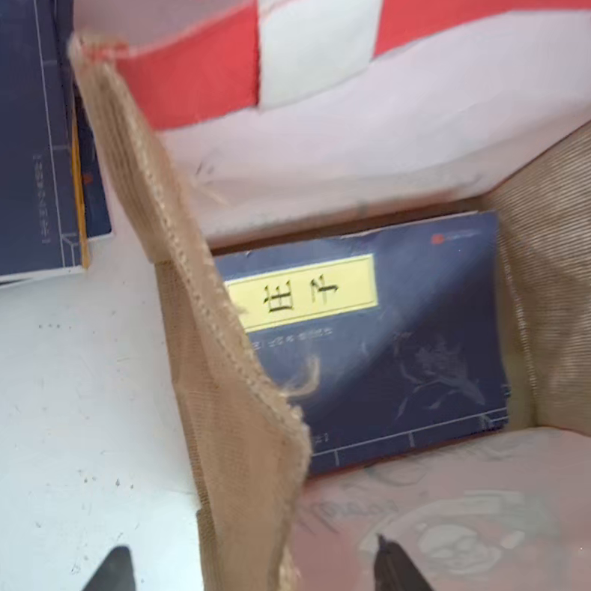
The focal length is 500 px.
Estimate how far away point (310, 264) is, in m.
0.311
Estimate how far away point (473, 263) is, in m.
0.329
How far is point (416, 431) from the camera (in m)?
0.333
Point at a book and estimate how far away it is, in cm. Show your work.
Location: (365, 313)
Opposite edges: (354, 234), (392, 455)
Apparent span = sqrt((392 - 354)^2 + (455 - 234)^2) = 224 px
Physical span: about 13.8 cm
Depth = focal length * physical span / apparent span = 500 * 13.8 / 224 = 30.8 cm
